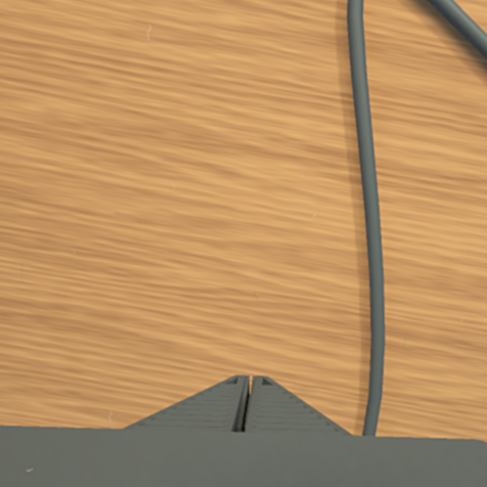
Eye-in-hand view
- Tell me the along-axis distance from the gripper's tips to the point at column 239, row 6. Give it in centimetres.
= 6.5
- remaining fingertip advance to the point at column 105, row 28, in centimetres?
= 6.7
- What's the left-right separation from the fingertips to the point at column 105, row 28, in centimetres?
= left: 6.2
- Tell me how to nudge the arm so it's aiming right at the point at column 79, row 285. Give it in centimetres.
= left: 8.5 / up: 1.4
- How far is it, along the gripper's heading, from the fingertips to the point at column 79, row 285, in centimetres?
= 7.2
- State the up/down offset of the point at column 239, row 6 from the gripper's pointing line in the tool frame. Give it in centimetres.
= up: 13.3
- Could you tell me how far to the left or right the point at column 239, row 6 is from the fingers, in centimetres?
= left: 0.7
